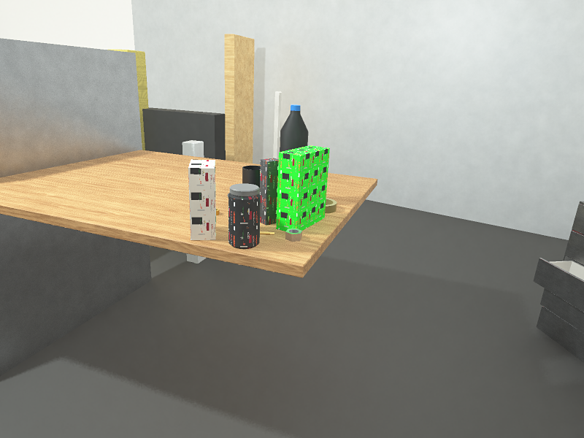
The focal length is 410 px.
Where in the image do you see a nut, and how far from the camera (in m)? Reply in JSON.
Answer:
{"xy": [293, 234], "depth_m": 1.024}

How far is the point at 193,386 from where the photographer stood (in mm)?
1605

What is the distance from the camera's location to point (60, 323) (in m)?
1.842

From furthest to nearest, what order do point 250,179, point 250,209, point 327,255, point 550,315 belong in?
point 327,255
point 550,315
point 250,179
point 250,209

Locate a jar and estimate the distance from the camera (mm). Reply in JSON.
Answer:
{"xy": [244, 216], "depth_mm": 938}

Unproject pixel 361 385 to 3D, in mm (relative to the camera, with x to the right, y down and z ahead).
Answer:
(281, 669, 1656)

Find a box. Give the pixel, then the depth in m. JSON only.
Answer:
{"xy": [269, 190], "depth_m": 1.106}

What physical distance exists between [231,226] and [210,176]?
0.127 m

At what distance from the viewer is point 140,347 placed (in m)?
1.821

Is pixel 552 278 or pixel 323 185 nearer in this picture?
pixel 323 185

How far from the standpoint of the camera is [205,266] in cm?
261.6

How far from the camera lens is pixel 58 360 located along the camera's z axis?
1710mm

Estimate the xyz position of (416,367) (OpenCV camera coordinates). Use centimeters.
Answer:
(53.8, 64.2, 177.5)

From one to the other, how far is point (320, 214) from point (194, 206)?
375 mm

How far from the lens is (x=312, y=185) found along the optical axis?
110.6 cm

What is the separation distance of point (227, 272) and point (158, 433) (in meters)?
1.228

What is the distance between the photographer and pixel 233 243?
38.10 inches

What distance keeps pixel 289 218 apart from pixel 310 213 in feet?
0.256

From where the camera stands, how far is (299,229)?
109.2 cm

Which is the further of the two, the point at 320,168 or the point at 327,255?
the point at 327,255
